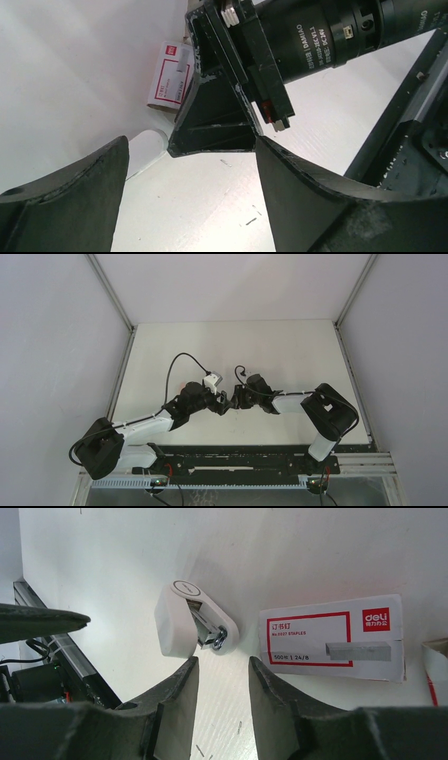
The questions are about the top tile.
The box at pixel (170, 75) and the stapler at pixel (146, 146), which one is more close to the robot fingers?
The stapler
